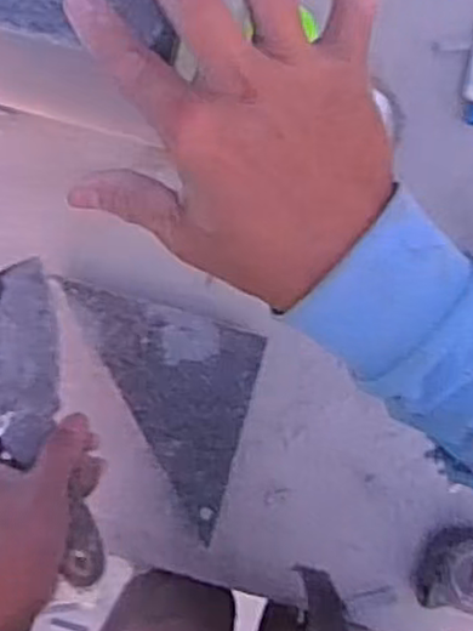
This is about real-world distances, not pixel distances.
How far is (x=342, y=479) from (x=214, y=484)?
126mm

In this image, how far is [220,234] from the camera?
318 millimetres

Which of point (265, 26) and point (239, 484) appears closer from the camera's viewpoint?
point (265, 26)

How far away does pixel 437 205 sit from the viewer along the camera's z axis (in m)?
0.80

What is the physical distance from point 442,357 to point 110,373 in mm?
527

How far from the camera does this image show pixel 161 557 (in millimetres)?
823

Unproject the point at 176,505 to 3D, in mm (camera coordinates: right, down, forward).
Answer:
(-59, 184, 812)

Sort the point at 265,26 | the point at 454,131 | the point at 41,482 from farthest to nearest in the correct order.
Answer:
the point at 454,131
the point at 41,482
the point at 265,26

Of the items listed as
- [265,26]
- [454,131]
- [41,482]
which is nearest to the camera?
[265,26]

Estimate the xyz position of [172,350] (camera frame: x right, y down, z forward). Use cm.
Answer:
(-6.1, 3.3, 79.4)

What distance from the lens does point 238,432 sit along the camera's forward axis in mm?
808

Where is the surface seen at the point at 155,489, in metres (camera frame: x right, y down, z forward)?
(-0.079, 0.170, 0.814)

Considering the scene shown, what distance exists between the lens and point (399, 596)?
81.6 centimetres

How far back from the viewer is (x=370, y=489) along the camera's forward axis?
32.40 inches

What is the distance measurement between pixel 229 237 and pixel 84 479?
0.27 metres

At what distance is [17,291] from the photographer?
505 mm

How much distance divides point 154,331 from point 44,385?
0.29 meters

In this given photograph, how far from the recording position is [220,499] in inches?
31.95

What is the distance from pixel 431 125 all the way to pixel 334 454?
32.4 centimetres

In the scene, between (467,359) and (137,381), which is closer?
(467,359)

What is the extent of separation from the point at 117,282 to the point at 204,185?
48.9 centimetres

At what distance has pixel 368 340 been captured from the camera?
31.5cm

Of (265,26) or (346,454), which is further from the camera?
(346,454)
